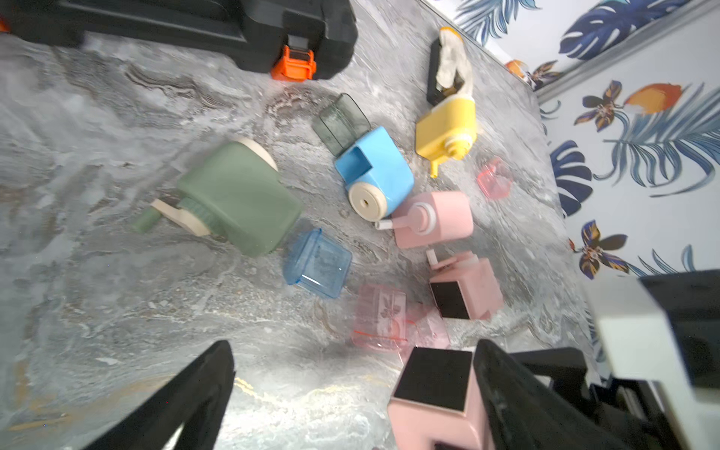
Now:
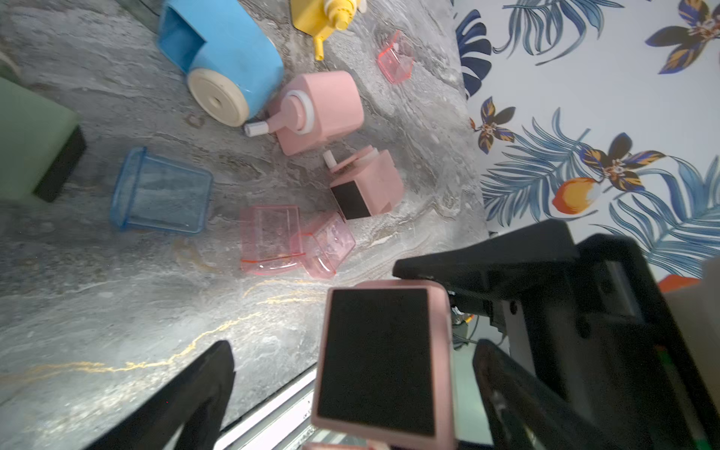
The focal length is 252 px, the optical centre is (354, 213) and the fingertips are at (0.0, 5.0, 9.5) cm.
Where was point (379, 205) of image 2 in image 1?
[479, 311]
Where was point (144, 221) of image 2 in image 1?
[308, 280]
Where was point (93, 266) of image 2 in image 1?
[267, 305]
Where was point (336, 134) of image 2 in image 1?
[451, 239]
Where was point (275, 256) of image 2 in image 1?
[378, 335]
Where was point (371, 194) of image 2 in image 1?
[472, 298]
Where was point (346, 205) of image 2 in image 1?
[442, 303]
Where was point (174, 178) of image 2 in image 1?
[330, 253]
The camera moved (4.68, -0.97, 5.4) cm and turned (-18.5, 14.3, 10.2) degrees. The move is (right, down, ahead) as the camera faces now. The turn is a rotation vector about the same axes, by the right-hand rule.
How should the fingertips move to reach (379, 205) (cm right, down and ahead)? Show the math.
In image 1: (479, 311)
Lens distortion: small
With the camera's turn undone = (479, 311) rotated by (18.5, -14.3, -10.2) degrees = (410, 206)
Disparity in x = 410 - 379 = 31 px
Pixels from centre = 410 - 354 = 56 px
Depth = (focal length * move right - pixels from centre * move ahead) / disparity = (252 * 4.68 - 56 * 5.4) / 31 = (1179.36 - 302.4) / 31 = 876.96 / 31 = 28.3 cm
Right of the camera = (x - centre x) * depth / focal length = (379 - 354) * 28.3 / 252 = 2.8 cm
Down from the camera = (y - centre y) * depth / focal length = (205 - 213) * 28.3 / 252 = -0.9 cm
Offset = (right, down, depth) - fingertips = (2.8, -0.9, 28.3) - (0.0, 5.0, 9.5) = (2.8, -5.9, 18.8) cm
Between the fingers? no
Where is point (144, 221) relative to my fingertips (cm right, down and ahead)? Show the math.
In image 1: (308, 280)
Lens distortion: small
With the camera's turn undone = (308, 280) rotated by (18.5, -14.3, -10.2) degrees = (248, 212)
Disparity in x = 248 - 144 = 104 px
Pixels from centre = 248 - 354 = -106 px
Depth = (focal length * move right - pixels from centre * move ahead) / disparity = (252 * 4.68 - (-106) * 5.4) / 104 = (1179.36 - (-572.4)) / 104 = 1751.76 / 104 = 16.8 cm
Right of the camera = (x - centre x) * depth / focal length = (144 - 354) * 16.8 / 252 = -14.0 cm
Down from the camera = (y - centre y) * depth / focal length = (221 - 213) * 16.8 / 252 = 0.5 cm
Offset = (right, down, depth) - fingertips = (-14.0, 0.5, 16.8) - (0.0, 5.0, 9.5) = (-14.0, -4.5, 7.3) cm
Between the fingers? no
